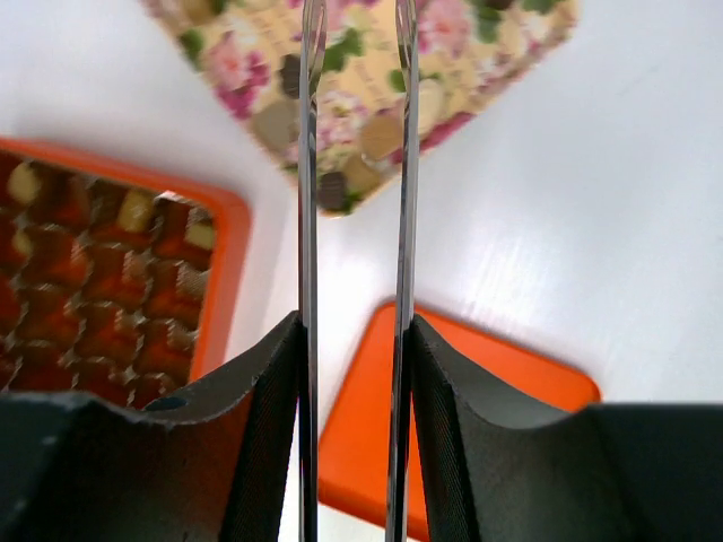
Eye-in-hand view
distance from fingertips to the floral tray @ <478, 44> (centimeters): 23
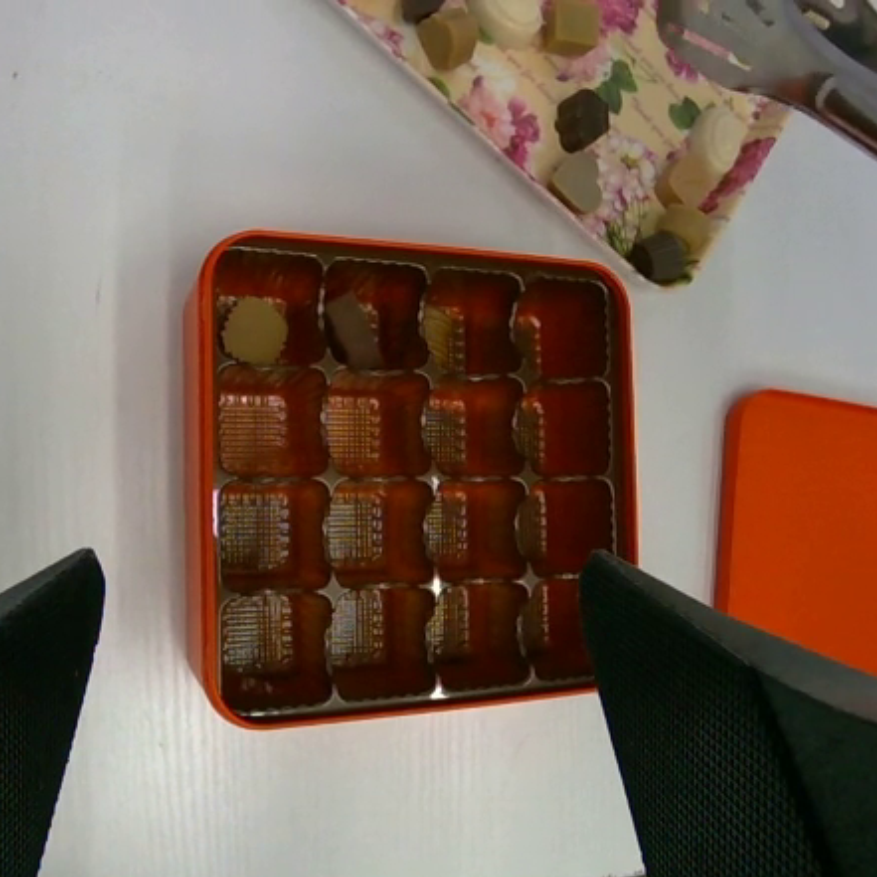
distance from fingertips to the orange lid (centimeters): 40
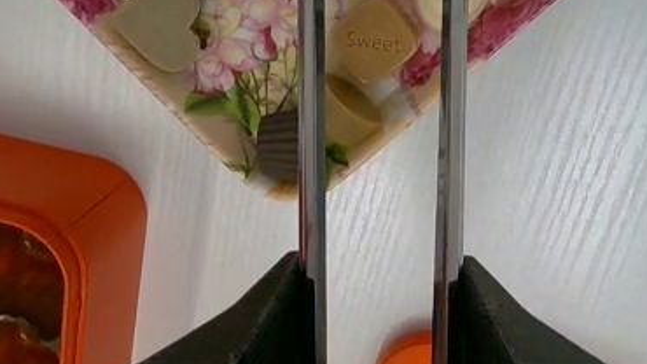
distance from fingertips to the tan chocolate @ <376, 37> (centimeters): 10
